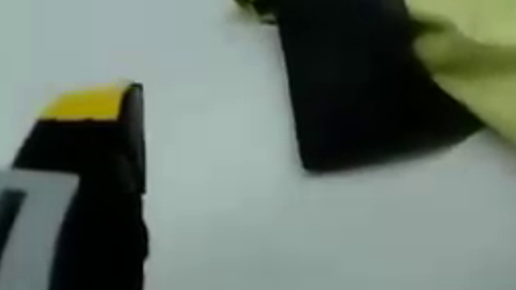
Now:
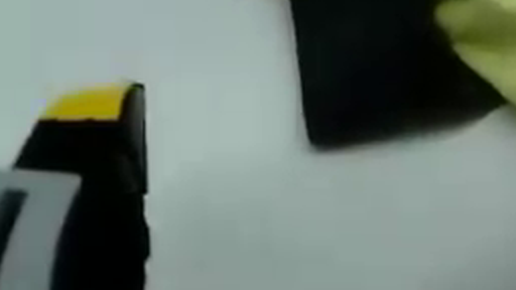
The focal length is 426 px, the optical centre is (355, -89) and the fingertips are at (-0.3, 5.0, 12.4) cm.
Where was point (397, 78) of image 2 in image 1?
[381, 107]
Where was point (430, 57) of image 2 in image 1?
[412, 87]
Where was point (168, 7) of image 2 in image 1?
[166, 45]
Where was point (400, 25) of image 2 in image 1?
[373, 64]
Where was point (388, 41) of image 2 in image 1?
[362, 79]
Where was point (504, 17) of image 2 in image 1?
[478, 49]
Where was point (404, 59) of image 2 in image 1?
[387, 89]
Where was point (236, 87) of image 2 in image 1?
[233, 119]
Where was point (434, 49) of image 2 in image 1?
[415, 79]
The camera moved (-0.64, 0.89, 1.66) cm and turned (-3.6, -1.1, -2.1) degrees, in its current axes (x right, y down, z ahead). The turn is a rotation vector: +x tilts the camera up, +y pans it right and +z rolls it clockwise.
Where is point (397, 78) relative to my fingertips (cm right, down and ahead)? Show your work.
Same point in image 1: (381, 107)
Lens distortion: too large to triangulate
Depth ≈ 17.7 cm
Right of the camera ≈ 1.8 cm
Down from the camera ≈ 7.4 cm
Offset = (right, down, depth) - fingertips = (1.8, 7.4, 17.7) - (-0.3, 5.0, 12.4) = (2.1, 2.4, 5.3) cm
If I closed now, would that point be between the fingertips? no
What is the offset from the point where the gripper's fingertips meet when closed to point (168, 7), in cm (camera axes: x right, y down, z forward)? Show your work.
Same point in image 1: (166, 45)
Lens distortion: too large to triangulate
Depth ≈ 19.9 cm
Right of the camera ≈ -9.6 cm
Down from the camera ≈ 4.9 cm
Offset = (right, down, depth) - fingertips = (-9.6, 4.9, 19.9) - (-0.3, 5.0, 12.4) = (-9.3, -0.1, 7.5) cm
If I closed now, would that point be between the fingertips? no
